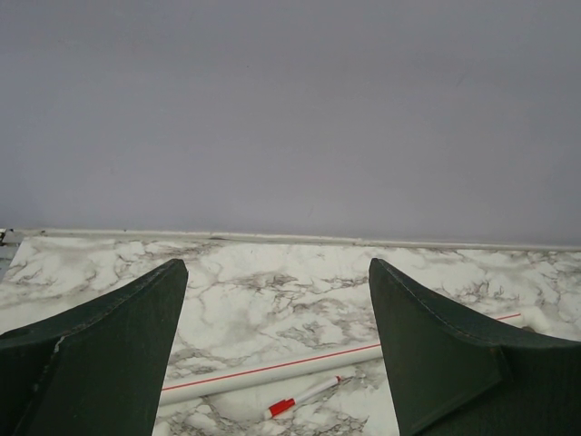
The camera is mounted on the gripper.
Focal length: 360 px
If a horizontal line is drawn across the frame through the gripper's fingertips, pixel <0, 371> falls below it.
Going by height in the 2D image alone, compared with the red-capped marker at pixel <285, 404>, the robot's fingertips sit higher.
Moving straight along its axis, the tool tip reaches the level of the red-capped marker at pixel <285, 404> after 0.03 metres.
